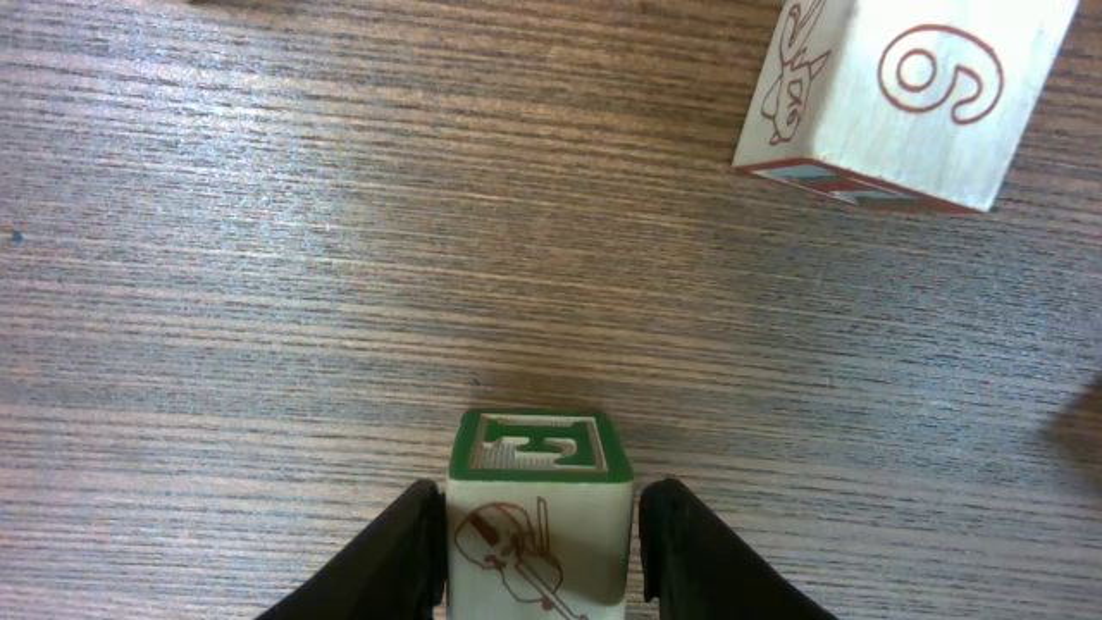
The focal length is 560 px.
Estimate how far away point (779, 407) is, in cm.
11.9
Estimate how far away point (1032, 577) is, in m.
0.129
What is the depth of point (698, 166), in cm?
10.9
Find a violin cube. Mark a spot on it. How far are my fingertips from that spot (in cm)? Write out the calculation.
Where the fingertips would meet: pixel (548, 509), depth ≈ 9.5 cm
Violin cube: pixel (541, 489), depth ≈ 8.6 cm
Ahead = object depth - fingertip depth = 8.6 - 9.5 = -0.9 cm
Right of the fingertips ≈ -0.1 cm
Down from the fingertips ≈ -0.6 cm
Distance = sqrt(ahead^2 + right^2 + down^2) = sqrt((-0.9)^2 + (-0.1)^2 + (-0.6)^2) = 1.1 cm
